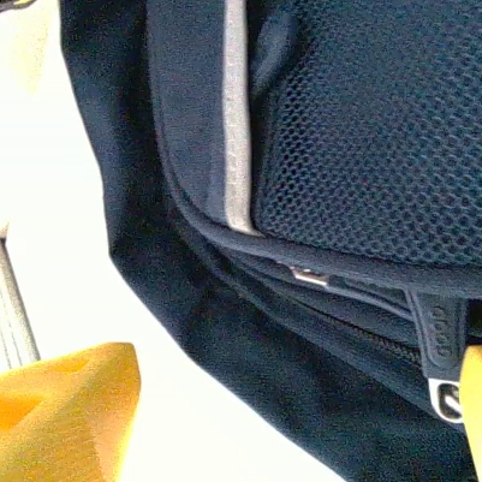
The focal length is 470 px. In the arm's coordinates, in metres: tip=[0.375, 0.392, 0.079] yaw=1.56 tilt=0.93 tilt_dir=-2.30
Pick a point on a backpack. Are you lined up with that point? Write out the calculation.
Backpack: at (382, 131)
Going straight down, the gripper lands at: (382, 345)
Offset right in the image ≈ 0.019 m
Offset up in the image ≈ 0.045 m
Image right, in the arm's axes = (cos(yaw), sin(yaw)) = (cos(1.56), sin(1.56)) = (0.011, 1.000)
Image up, in the arm's axes = (-sin(yaw), cos(yaw)) = (-1.000, 0.011)
Move = offset right × image right + offset up × image up = 0.019 × (0.011, 1.000) + 0.045 × (-1.000, 0.011) = (-0.045, 0.019) m
Target = tip + move = (0.375, 0.392) + (-0.045, 0.019) = (0.330, 0.411) m
Distance to move = √((-0.045)² + 0.019²) = 0.049 m
Lined up (within 0.02 m)? 0.049 ≥ 0.02, so no
